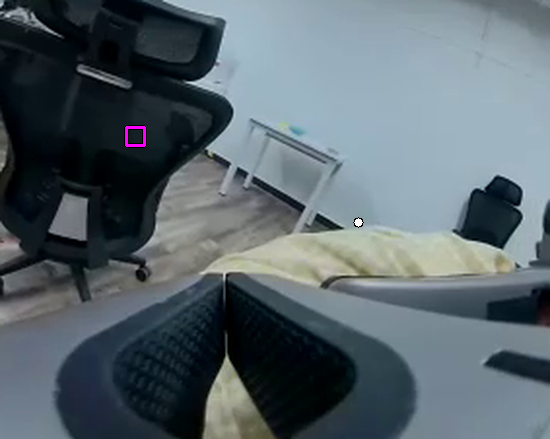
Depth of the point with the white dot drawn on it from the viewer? Estimated at 286 centimetres.
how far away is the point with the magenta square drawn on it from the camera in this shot I'd estimate 52 centimetres.
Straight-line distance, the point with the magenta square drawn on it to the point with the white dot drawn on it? About 257 centimetres apart.
